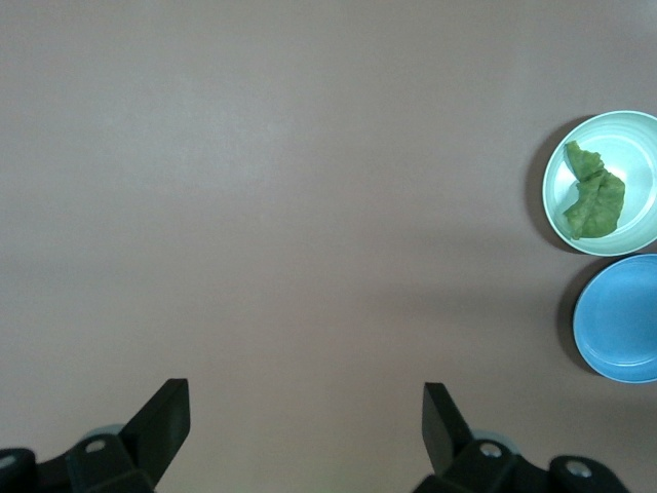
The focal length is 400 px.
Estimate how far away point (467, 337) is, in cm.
61.1
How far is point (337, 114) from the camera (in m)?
0.561
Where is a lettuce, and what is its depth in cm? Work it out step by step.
Position in the image: (594, 200)
Opposite edges: (593, 238), (595, 152)
Span in pixels = sqrt((595 - 593)**2 + (238 - 152)**2) = 86 px
Real span ~ 11.9 cm
Depth = focal length * real span / span in pixels = 400 * 11.9 / 86 = 55.3 cm
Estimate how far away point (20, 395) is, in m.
0.645
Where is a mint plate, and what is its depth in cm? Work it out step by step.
Position in the image: (633, 135)
Opposite edges: (599, 115), (599, 255)
Span in pixels = 255 - 115 = 140 px
Real span ~ 19.2 cm
Depth = focal length * real span / span in pixels = 400 * 19.2 / 140 = 54.9 cm
